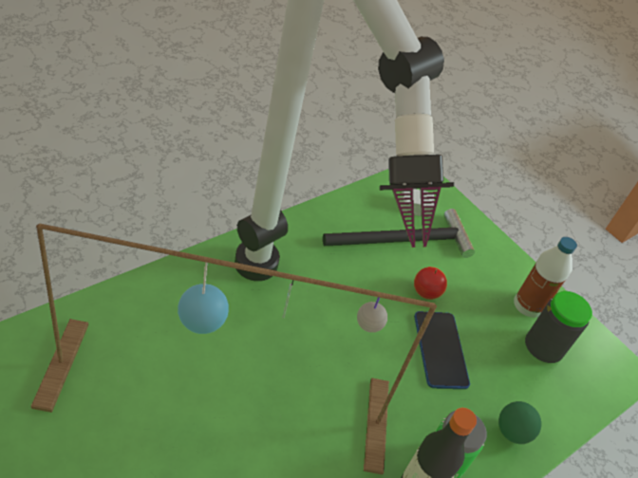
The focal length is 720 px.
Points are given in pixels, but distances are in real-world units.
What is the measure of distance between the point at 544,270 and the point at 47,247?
151.0 cm

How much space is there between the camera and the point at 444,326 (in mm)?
1278

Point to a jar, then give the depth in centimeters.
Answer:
[558,326], 119.8 centimeters

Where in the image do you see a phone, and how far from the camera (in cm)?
(442, 352), 123.9 cm

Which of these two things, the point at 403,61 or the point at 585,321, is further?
the point at 585,321

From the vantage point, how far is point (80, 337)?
1.131 meters

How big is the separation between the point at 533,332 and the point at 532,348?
0.030m

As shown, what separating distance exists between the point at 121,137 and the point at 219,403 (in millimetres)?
1646

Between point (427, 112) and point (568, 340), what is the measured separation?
51.9 centimetres

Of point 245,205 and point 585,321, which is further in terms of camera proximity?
point 245,205

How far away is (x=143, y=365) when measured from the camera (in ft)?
3.708

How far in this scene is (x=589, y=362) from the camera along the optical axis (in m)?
1.290

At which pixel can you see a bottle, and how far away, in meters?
[442, 449], 0.931 meters

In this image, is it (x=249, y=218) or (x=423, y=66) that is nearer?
(x=423, y=66)

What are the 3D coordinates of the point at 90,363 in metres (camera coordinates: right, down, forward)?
(-0.355, 0.194, 1.116)

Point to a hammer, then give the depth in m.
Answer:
(401, 235), 1.392 m

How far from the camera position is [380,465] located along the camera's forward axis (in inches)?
42.24

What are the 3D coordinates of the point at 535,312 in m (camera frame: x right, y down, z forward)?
(0.403, 0.137, 1.328)

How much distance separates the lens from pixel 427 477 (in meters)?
0.966

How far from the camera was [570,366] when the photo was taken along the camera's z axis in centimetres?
127.7

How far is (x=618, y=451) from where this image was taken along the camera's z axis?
202.3 cm
